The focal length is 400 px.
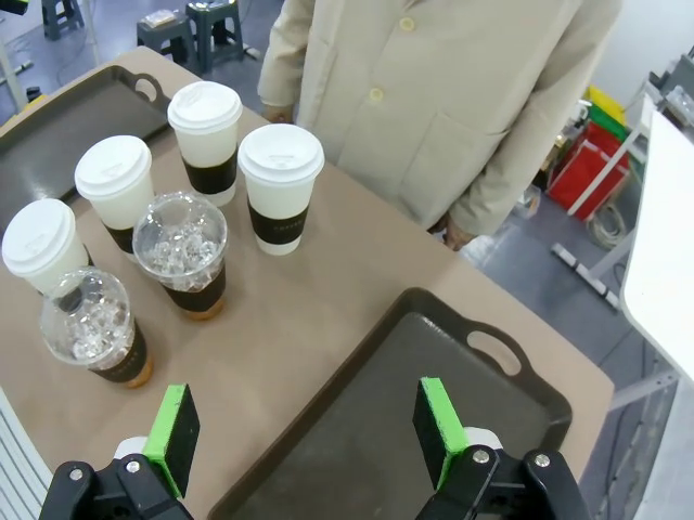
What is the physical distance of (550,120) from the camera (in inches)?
16.38

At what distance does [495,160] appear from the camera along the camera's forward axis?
497 millimetres

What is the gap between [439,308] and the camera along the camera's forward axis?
46.9 cm

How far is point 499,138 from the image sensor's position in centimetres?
45.4

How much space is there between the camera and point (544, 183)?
1.739 metres

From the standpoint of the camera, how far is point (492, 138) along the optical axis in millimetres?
452

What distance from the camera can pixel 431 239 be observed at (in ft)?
1.712

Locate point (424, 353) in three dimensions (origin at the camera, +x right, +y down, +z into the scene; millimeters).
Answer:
(100, 96, 449)

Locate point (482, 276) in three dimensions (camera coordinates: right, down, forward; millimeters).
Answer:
(187, 7, 495)

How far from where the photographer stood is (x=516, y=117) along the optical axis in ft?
1.436

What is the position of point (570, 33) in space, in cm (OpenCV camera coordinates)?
(25.0, -25.7, 32.0)

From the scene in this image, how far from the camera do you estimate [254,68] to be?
203.3 cm
